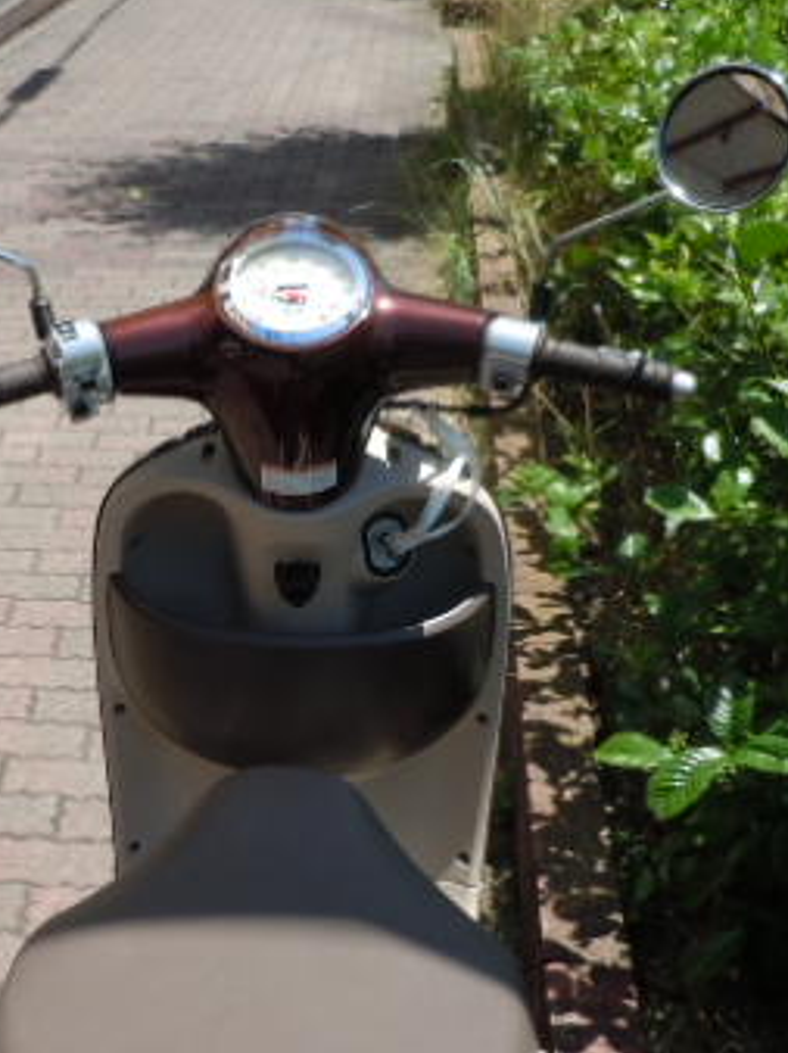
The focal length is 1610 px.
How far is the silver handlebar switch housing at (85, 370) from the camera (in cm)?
136.0
